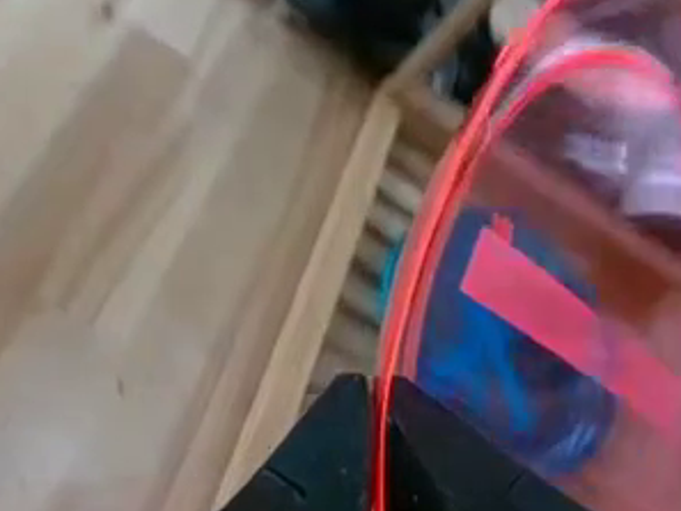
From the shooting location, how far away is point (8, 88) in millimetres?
350

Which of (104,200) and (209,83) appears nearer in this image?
(104,200)

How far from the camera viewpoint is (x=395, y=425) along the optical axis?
0.087 m

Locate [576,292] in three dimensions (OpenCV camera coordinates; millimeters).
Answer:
(49, 8, 157)

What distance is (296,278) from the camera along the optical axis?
38.5 cm

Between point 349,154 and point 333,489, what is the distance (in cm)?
38.1

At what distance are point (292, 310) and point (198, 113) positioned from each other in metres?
0.121

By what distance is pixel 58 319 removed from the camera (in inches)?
12.35

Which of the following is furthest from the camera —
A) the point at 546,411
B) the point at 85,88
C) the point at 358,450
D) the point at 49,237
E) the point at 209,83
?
the point at 209,83

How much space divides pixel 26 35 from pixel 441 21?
230 mm

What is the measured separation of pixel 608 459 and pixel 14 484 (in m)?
0.222

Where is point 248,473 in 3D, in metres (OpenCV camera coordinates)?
(-0.040, 0.093, 0.314)

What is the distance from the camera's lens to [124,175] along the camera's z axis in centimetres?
36.1

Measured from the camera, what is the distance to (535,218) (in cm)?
15.1

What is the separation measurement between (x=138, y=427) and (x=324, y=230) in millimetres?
144

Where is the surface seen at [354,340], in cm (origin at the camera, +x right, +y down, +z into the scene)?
(0.7, 4.4, 38.4)

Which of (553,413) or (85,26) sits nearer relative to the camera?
(553,413)

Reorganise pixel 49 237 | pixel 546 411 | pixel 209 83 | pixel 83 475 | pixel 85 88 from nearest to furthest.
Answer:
pixel 546 411 → pixel 83 475 → pixel 49 237 → pixel 85 88 → pixel 209 83

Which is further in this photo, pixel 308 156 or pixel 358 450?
pixel 308 156

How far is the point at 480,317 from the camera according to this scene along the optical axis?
0.144 m

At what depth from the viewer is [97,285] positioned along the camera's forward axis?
32.9 cm

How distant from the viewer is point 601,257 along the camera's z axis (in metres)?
0.161

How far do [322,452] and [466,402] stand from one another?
70 millimetres
